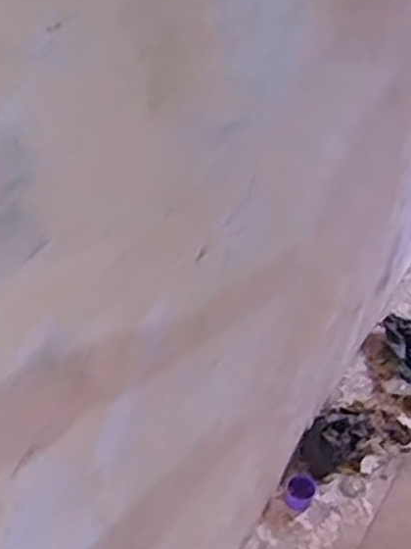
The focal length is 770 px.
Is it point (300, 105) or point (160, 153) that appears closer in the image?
point (160, 153)

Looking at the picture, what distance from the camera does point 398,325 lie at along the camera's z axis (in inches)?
80.19

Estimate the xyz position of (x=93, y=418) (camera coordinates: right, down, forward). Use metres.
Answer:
(-0.102, 0.131, 0.694)

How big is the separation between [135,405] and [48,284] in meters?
0.283

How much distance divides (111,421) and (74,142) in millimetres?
327

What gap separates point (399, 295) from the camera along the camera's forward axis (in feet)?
7.184

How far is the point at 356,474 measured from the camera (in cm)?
171.8

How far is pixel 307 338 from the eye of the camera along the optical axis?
1.429m

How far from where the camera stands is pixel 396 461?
1743mm

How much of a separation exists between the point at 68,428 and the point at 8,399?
115mm

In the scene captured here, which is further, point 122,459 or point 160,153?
point 122,459

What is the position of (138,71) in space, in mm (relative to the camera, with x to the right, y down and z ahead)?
(-47, -143, 555)

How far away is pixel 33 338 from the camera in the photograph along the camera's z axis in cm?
53.8

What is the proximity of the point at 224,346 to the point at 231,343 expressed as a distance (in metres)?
0.018

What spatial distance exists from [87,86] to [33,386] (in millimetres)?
219

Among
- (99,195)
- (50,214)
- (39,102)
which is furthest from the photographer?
(99,195)

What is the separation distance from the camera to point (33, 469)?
0.615m

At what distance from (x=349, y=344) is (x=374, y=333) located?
0.147m

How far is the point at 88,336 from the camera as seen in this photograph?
616 millimetres

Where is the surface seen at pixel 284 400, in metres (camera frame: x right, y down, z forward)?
(0.148, 0.236, 1.426)

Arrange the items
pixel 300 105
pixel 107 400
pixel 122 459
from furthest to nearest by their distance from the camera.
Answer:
pixel 300 105 > pixel 122 459 > pixel 107 400

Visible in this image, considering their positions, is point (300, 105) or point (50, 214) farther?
point (300, 105)

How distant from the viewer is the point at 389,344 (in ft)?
6.514
